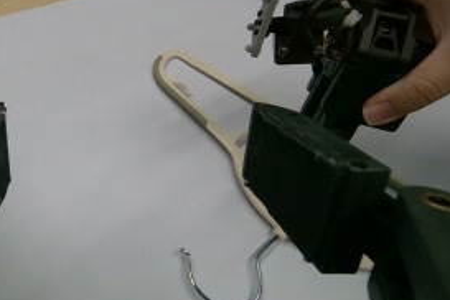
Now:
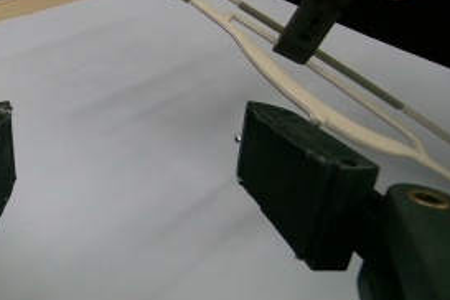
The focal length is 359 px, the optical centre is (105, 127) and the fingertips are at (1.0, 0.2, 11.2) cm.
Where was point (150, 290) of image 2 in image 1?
[163, 282]
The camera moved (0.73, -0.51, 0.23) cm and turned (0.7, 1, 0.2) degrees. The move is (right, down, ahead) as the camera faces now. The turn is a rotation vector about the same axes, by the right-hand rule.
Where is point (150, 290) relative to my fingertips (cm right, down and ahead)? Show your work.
Match in image 1: (163, 282)
Lens distortion: small
With the camera's turn undone = (163, 282) rotated by (-0.7, -1, -0.2) degrees = (157, 287)
Parallax in x = 157 − 150 = 7 px, too small to triangulate
Depth ≈ 23.2 cm
Right of the camera = (x − centre x) × depth ÷ focal length = (150 − 105) × 23.2 ÷ 359 = 2.9 cm
Down from the camera = (y − centre y) × depth ÷ focal length = (290 − 127) × 23.2 ÷ 359 = 10.5 cm
From the fingertips = (right, down, depth) − fingertips = (2.9, 10.5, 23.2) − (1.0, 0.2, 11.2) = (1.9, 10.3, 12.0) cm
Would the fingertips close on that exact spot? no
